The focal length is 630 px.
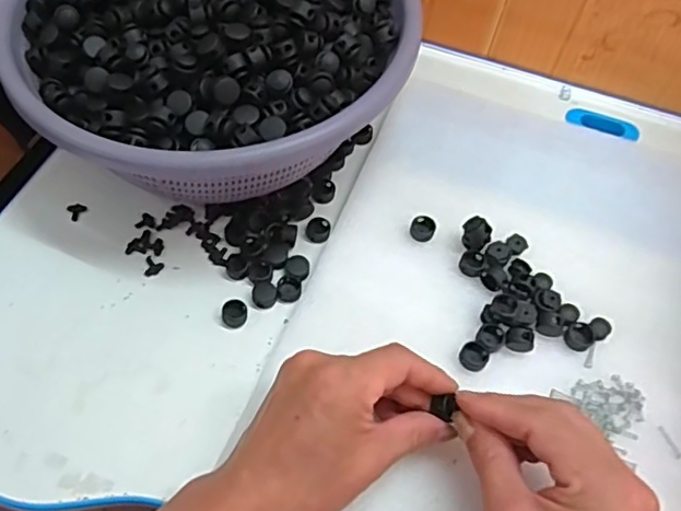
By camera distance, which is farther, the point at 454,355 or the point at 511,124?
the point at 511,124

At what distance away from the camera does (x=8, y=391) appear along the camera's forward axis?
392 millimetres

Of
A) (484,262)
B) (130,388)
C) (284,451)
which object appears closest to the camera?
(284,451)

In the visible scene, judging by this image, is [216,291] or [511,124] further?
[511,124]

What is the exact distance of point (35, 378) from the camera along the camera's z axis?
39.9cm

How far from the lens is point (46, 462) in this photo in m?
0.372

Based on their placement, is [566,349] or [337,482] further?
[566,349]

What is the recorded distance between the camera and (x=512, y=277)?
0.437 metres

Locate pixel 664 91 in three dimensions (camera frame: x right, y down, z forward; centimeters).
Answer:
(26.5, -13.7, 55.1)

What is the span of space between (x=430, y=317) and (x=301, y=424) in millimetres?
145

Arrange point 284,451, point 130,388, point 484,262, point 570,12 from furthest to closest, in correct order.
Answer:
point 570,12 → point 484,262 → point 130,388 → point 284,451

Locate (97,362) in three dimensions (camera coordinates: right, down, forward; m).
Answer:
(-0.162, 0.072, 0.409)

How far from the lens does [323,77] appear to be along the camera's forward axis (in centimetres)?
39.9

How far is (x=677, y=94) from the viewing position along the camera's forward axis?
0.550 m

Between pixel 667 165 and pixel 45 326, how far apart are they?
1.579 ft

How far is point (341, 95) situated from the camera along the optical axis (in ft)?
1.317

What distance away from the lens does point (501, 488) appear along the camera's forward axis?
32.1 centimetres

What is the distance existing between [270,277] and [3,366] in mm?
188

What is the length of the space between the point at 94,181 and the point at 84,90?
0.304 ft

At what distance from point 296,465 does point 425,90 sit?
33.8 cm

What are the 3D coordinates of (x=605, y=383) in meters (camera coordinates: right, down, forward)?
(0.161, 0.078, 0.415)

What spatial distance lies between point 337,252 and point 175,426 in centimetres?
16.2

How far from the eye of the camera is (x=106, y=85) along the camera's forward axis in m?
0.386
